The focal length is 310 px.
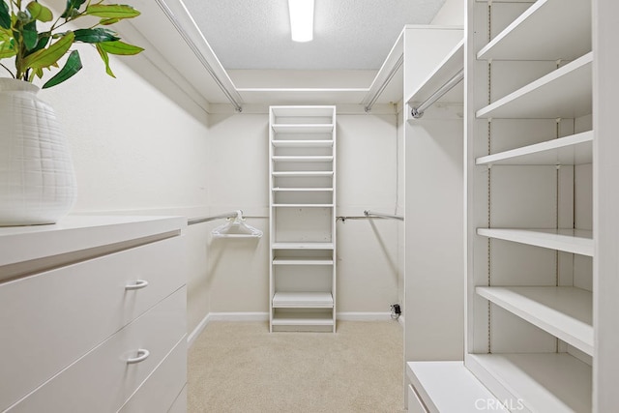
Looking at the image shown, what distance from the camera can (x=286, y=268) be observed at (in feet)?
10.5

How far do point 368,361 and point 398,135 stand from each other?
2089 mm

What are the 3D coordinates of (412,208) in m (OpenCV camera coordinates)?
(0.61, 0.01, 1.88)

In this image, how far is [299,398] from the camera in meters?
1.90

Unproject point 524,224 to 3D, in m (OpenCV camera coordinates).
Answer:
(0.74, 0.06, 1.08)

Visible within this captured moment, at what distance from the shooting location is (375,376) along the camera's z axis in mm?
2156

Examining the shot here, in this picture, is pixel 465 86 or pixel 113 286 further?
pixel 465 86

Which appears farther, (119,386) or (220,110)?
(220,110)

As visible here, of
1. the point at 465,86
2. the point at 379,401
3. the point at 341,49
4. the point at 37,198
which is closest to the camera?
the point at 37,198

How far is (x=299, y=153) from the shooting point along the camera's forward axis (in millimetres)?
3193

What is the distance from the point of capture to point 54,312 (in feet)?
1.83

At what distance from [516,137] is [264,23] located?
204 cm

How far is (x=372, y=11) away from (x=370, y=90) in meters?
0.62

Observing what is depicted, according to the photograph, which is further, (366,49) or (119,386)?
(366,49)

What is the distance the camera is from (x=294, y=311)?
10.3ft

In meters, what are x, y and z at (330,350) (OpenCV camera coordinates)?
(0.17, 1.16, 2.53)

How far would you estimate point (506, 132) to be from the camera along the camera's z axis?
1072 mm

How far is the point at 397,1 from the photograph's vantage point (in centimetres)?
212

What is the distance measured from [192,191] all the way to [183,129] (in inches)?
20.5

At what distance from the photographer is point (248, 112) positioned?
10.5 feet

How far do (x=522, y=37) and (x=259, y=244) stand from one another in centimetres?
271

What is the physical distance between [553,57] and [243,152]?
104 inches

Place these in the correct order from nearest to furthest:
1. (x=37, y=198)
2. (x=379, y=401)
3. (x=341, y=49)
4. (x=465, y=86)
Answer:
(x=37, y=198) < (x=465, y=86) < (x=379, y=401) < (x=341, y=49)
